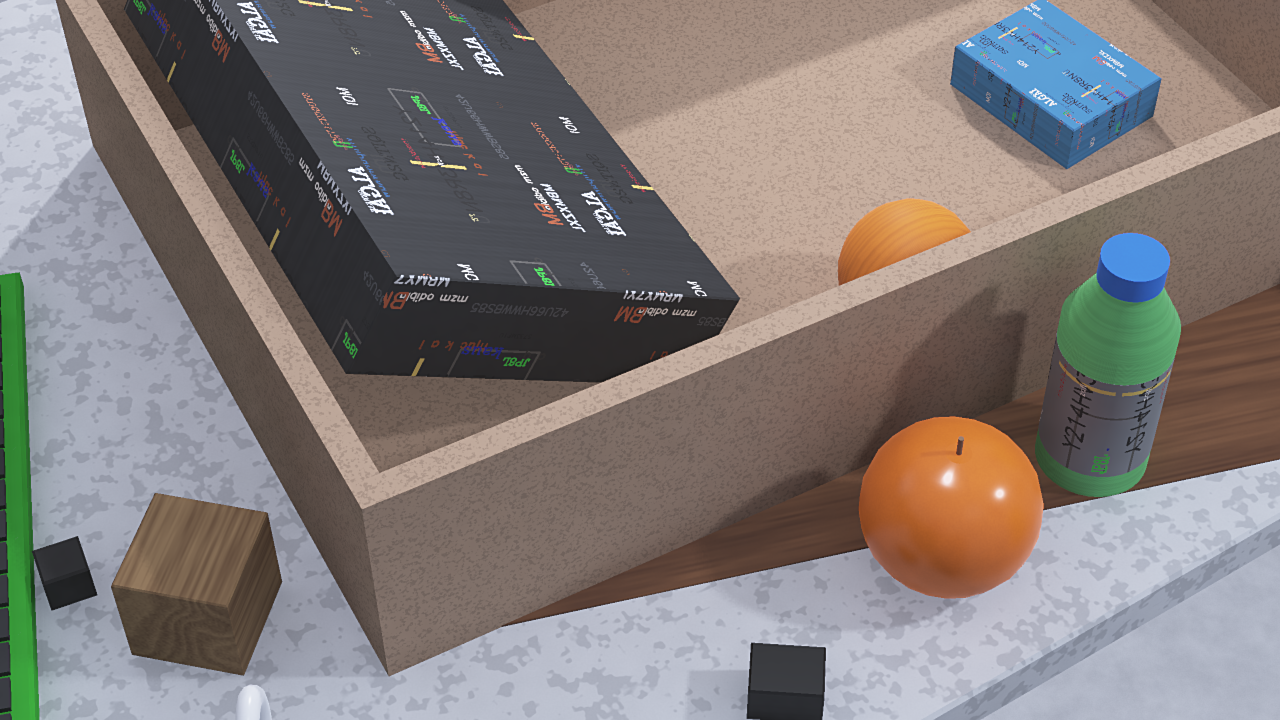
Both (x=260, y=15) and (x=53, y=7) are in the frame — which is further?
(x=53, y=7)

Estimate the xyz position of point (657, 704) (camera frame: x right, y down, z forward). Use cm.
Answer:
(0.8, 15.2, 97.4)

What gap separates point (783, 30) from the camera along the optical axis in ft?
4.200

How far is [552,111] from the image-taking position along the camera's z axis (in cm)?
113.9

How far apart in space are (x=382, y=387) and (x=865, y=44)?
367 mm

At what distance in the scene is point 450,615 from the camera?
3.205ft

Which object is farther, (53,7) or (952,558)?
(53,7)

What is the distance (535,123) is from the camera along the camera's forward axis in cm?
111.9

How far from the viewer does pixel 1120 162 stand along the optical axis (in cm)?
120.3

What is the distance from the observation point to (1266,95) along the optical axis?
1232mm

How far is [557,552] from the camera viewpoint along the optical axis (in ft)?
3.231

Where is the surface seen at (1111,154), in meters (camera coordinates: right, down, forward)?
(0.257, -0.112, 1.207)

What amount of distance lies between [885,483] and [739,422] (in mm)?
70

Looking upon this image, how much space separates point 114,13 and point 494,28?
199 millimetres

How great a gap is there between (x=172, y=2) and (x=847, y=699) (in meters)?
0.476

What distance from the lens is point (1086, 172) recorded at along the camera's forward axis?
1198mm

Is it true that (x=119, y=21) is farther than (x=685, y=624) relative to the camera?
Yes
